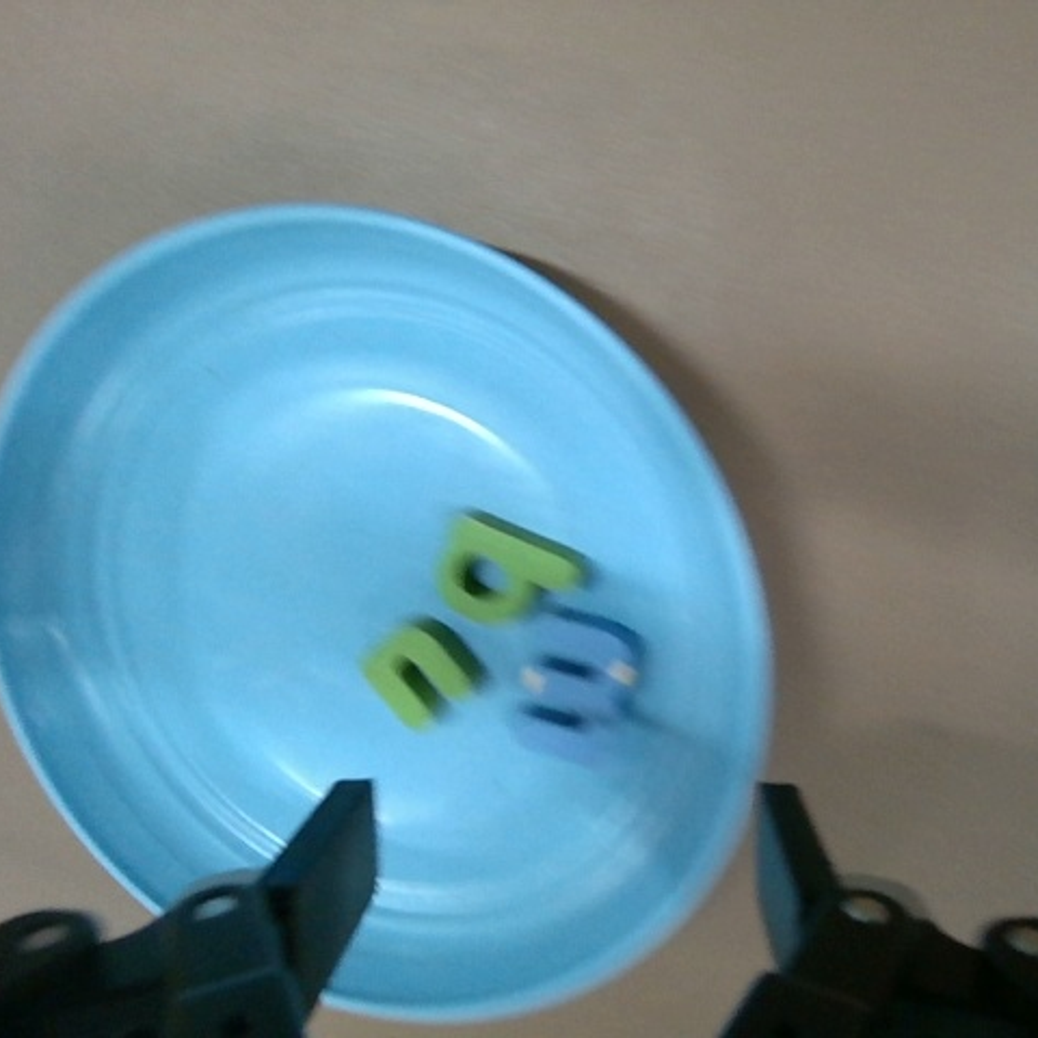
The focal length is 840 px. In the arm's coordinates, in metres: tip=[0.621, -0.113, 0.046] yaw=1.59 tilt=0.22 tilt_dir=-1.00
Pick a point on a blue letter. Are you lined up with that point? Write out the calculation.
Blue letter: at (578, 686)
Going straight down, the gripper lands at: (606, 751)
Error right in the picture ≈ -0.006 m
Error up in the picture ≈ 0.017 m
Picture right, in the arm's axes = (cos(yaw), sin(yaw)) = (cos(1.59), sin(1.59)) = (-0.019, 1.000)
Picture up, in the arm's axes = (-sin(yaw), cos(yaw)) = (-1.000, -0.019)
Move = error right × picture right + error up × picture up = -0.006 × (-0.019, 1.000) + 0.017 × (-1.000, -0.019) = (-0.017, -0.006) m
New position = tip + move = (0.621, -0.113) + (-0.017, -0.006) = (0.604, -0.119) m
Distance to move = √((-0.017)² + (-0.006)²) = 0.018 m
Lined up (within 0.02 m)? 0.018 < 0.02, so yes
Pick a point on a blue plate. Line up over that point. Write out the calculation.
Blue plate: at (200, 474)
Going straight down, the gripper lands at: (606, 751)
Error right in the picture ≈ -0.104 m
Error up in the picture ≈ 0.067 m
Picture right, in the arm's axes = (cos(yaw), sin(yaw)) = (cos(1.59), sin(1.59)) = (-0.019, 1.000)
Picture up, in the arm's axes = (-sin(yaw), cos(yaw)) = (-1.000, -0.019)
Move = error right × picture right + error up × picture up = -0.104 × (-0.019, 1.000) + 0.067 × (-1.000, -0.019) = (-0.065, -0.105) m
New position = tip + move = (0.621, -0.113) + (-0.065, -0.105) = (0.556, -0.218) m
Distance to move = √((-0.065)² + (-0.105)²) = 0.123 m
Already lined up (within 0.02 m)? 0.123 ≥ 0.02, so no
